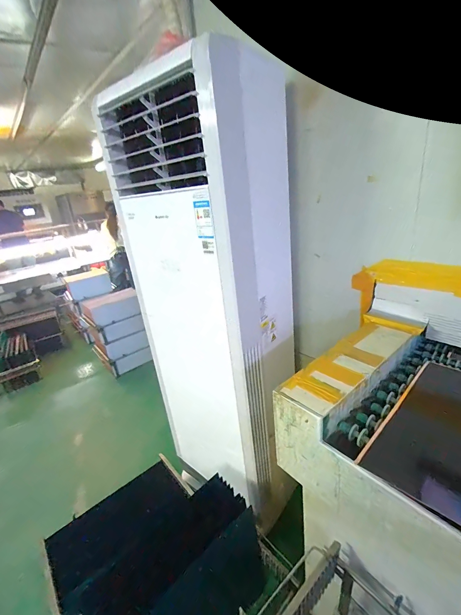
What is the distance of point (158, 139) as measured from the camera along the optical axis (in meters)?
0.903

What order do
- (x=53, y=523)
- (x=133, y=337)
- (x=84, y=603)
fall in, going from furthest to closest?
(x=133, y=337)
(x=53, y=523)
(x=84, y=603)

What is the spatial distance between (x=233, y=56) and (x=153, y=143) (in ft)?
1.110

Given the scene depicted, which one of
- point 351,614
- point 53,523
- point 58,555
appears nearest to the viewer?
point 351,614

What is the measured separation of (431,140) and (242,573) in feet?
5.183

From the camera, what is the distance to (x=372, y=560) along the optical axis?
67.1 cm

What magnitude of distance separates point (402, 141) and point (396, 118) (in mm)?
65

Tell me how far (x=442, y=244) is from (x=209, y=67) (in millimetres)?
795

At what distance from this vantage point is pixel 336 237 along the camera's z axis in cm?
110.7

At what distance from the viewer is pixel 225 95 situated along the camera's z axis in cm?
72.2

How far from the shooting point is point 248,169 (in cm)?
83.1

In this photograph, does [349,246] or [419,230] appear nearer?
[419,230]

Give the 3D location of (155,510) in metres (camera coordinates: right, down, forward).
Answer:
(-0.312, 0.845, 1.213)

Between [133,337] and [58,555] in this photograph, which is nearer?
[58,555]

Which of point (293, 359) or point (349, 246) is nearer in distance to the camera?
point (349, 246)

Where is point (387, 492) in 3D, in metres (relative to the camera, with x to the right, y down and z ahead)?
(0.308, 0.364, 0.572)

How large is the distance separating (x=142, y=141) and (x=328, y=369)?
2.918 feet

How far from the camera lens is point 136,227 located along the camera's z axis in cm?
112.0

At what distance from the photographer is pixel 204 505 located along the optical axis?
3.792 ft

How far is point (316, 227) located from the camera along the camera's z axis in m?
1.144

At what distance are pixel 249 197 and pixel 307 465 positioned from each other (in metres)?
0.748

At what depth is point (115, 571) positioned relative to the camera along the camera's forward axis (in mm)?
1076

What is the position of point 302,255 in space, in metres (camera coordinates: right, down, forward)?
(0.304, -0.216, 1.225)
